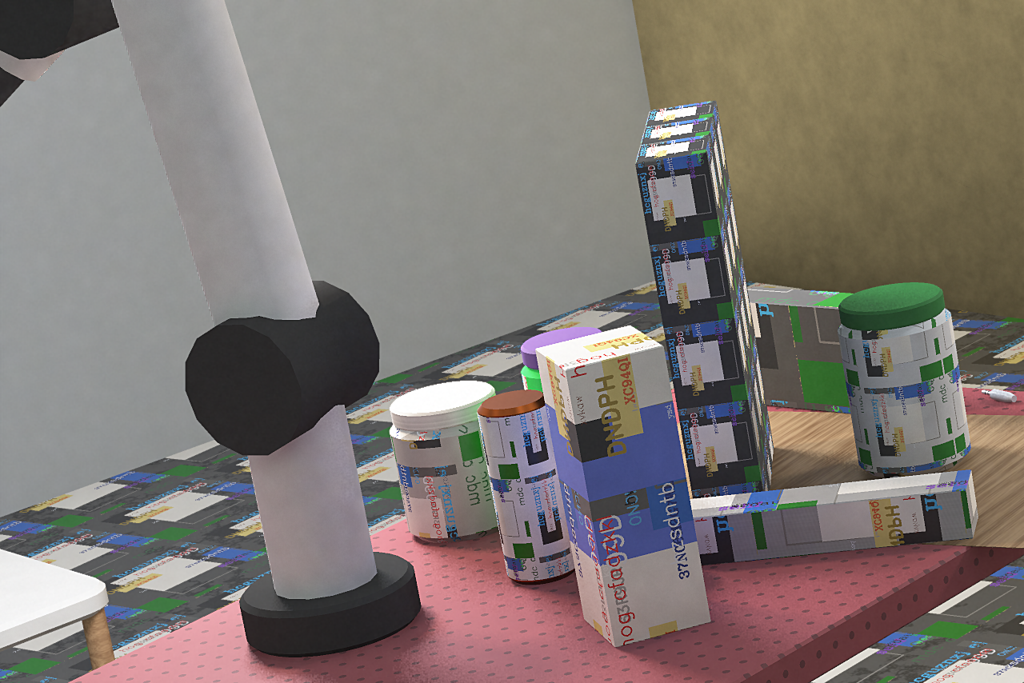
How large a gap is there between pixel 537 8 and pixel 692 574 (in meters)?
4.39

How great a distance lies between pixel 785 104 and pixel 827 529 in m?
4.12

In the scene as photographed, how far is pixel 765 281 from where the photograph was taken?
688.7 centimetres

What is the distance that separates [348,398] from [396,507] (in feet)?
10.88

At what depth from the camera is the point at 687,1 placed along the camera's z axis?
6828 millimetres

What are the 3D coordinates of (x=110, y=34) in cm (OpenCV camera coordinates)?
(-68.5, -52.4, 630.3)

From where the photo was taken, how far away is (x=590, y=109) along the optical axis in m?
6.93

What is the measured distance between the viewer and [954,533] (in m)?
2.59

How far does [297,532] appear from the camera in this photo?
2.60 metres

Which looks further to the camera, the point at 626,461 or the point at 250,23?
the point at 250,23

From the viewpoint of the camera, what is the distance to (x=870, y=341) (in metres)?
2.73

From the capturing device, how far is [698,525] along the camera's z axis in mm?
2630

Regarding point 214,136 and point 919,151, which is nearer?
point 214,136

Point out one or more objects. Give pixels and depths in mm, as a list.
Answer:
- box (835, 517): 2608 mm

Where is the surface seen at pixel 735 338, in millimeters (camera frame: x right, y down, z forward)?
(162, -2, 2678)

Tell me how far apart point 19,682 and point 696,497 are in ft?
9.33

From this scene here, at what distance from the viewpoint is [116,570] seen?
5853 mm

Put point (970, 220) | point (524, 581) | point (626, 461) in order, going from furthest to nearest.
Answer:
point (970, 220), point (524, 581), point (626, 461)
